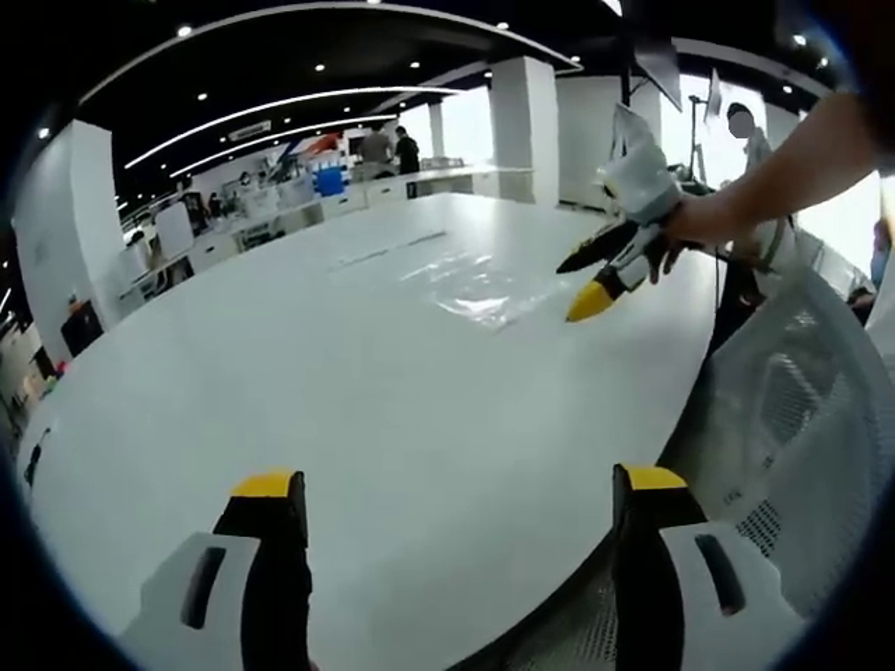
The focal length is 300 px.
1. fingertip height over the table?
67 mm
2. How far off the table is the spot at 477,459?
0 mm
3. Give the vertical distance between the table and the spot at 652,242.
109 mm
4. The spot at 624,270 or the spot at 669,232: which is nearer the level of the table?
The spot at 624,270
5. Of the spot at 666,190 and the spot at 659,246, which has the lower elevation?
The spot at 659,246
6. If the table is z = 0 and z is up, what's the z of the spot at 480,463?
0 mm
